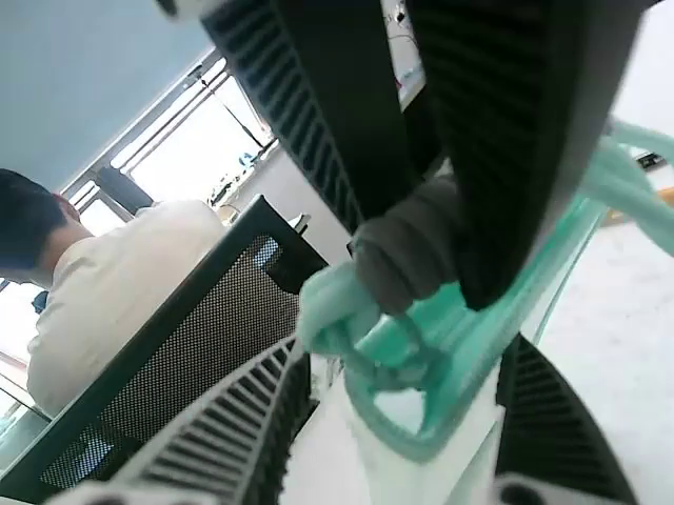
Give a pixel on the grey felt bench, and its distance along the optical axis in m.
Grey felt bench not visible.
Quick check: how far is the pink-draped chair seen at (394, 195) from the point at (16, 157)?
No pink-draped chair in this image.
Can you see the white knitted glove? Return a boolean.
False
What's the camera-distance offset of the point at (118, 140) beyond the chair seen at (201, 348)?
1.75 meters.
